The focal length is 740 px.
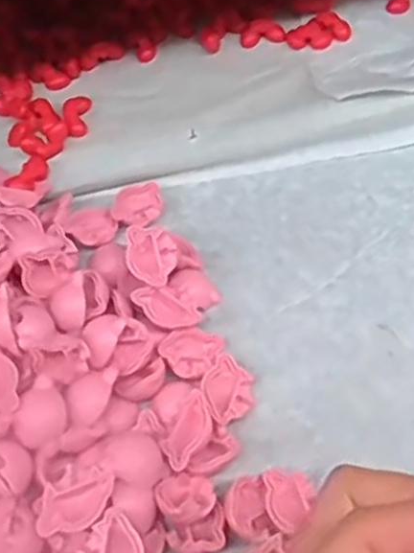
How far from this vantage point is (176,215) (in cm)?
47.0

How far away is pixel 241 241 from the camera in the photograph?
0.458 metres

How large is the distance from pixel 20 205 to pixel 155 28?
0.550 ft

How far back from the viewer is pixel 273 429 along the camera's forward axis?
404mm

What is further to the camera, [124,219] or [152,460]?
[124,219]

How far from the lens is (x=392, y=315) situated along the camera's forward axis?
42.6 cm

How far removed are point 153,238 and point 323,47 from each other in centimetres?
18.8

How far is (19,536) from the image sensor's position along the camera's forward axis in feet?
1.178

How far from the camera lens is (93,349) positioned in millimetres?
407

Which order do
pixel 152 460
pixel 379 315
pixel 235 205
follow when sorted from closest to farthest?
pixel 152 460 → pixel 379 315 → pixel 235 205

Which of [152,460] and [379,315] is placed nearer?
[152,460]

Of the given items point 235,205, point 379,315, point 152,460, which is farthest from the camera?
point 235,205

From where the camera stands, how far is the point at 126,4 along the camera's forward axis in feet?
1.671

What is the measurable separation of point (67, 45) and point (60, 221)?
0.139 m

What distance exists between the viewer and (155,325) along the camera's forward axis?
41.9 centimetres

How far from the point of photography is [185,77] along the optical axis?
49.4 cm

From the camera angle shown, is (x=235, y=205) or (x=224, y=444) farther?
(x=235, y=205)

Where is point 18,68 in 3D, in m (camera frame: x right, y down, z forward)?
(-0.132, -0.145, 0.502)

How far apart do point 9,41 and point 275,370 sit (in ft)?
0.973

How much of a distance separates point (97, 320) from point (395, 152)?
0.726 feet

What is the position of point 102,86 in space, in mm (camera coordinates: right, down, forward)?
(-73, -131, 497)

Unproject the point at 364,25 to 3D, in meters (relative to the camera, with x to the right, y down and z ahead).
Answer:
(0.111, -0.176, 0.495)

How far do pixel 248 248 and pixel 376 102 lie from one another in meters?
0.127
